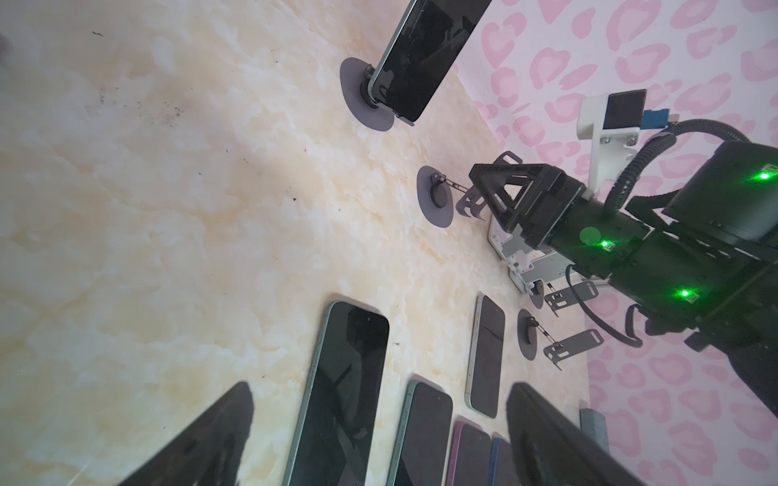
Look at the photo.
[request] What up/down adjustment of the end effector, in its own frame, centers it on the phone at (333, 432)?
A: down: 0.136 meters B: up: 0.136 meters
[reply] A
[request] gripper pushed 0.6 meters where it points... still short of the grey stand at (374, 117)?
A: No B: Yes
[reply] A
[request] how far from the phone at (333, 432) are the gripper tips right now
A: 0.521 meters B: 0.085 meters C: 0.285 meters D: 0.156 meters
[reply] D
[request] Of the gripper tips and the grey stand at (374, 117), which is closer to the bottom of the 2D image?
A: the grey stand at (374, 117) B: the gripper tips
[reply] B
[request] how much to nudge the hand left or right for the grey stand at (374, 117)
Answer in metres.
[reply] Left: 0.007 meters
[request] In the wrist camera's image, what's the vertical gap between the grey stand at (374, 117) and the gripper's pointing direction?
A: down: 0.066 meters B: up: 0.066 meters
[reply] B
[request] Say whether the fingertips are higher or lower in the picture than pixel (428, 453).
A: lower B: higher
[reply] B
